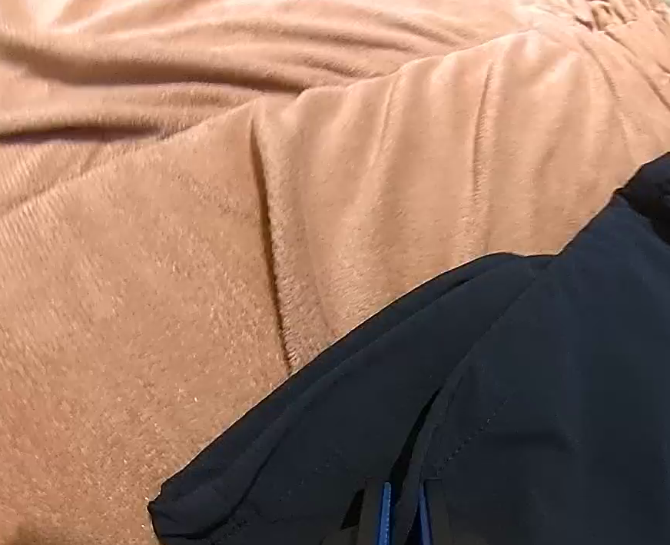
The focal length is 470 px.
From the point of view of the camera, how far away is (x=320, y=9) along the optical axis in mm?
210

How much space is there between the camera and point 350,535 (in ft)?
0.275

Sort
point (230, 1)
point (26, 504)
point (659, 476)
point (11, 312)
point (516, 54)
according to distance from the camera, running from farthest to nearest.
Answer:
1. point (516, 54)
2. point (230, 1)
3. point (659, 476)
4. point (11, 312)
5. point (26, 504)

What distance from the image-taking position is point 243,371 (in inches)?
4.64

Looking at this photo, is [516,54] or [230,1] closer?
[230,1]

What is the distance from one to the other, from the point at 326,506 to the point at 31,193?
0.415 ft

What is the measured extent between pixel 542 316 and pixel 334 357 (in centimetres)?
7.4

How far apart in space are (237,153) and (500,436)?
0.398ft

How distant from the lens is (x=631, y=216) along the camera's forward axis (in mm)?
193

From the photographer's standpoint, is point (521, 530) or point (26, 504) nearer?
point (26, 504)

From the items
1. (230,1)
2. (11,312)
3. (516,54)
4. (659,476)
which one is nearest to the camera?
(11,312)

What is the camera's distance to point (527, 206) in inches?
7.14

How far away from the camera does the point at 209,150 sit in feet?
0.493

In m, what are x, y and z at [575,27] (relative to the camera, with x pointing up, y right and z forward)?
(0.202, 0.173, 0.298)

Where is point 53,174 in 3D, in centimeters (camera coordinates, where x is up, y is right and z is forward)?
(3.5, -9.0, 13.0)

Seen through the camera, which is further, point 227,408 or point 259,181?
point 259,181

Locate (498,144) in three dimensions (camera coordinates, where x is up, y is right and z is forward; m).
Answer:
(0.058, 0.069, 0.193)

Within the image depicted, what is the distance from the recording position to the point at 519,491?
11.7 cm

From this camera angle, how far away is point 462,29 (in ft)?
0.773

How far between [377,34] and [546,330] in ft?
0.525

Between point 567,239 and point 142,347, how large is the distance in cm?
16.3

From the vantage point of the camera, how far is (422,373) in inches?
5.02
